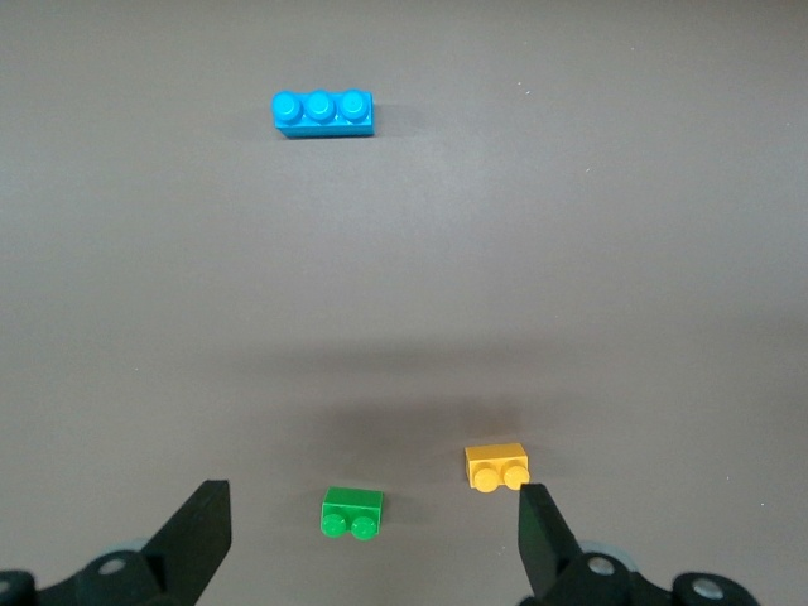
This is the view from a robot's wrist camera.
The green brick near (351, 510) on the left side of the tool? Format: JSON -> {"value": true}
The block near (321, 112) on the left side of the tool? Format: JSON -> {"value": true}
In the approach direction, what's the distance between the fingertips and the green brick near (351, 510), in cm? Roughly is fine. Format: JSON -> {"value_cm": 34}
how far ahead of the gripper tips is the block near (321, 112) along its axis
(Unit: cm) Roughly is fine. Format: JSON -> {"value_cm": 32}
